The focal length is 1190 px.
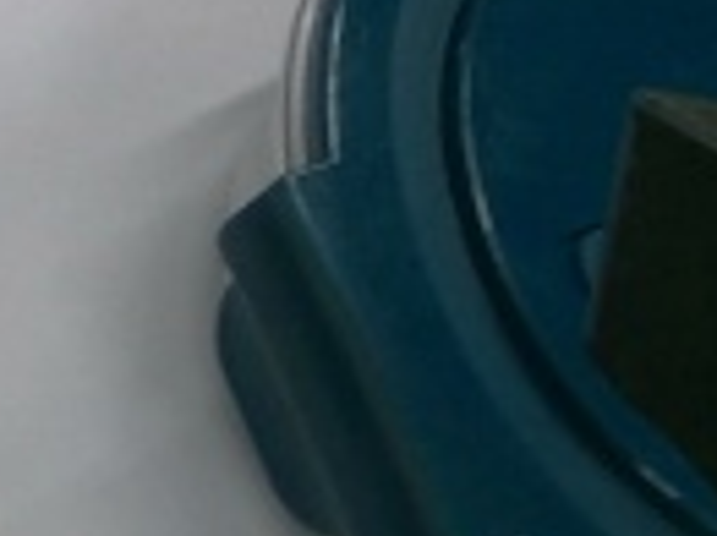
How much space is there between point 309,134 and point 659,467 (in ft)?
0.188

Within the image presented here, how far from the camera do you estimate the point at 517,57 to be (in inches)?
6.84

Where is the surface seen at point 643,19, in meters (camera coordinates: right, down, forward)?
(0.041, -0.038, 0.192)

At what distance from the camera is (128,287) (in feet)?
0.677

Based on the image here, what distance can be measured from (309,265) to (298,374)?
0.045 feet

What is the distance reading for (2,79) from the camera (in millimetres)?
209

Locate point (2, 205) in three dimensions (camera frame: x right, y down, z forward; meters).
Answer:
(-0.061, -0.011, 0.199)

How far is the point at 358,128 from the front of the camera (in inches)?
6.10

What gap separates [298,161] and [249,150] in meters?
0.077

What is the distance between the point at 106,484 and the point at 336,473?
5.9cm

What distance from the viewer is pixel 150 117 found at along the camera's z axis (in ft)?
0.731

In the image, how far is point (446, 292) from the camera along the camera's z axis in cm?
15.2

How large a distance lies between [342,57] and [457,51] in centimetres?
1.8

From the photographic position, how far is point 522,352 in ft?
0.508

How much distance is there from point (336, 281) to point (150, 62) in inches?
3.91

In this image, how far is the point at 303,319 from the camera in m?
0.148

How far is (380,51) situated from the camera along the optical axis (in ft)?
0.533

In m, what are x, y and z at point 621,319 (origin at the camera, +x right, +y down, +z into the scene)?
(0.021, 0.004, 0.109)
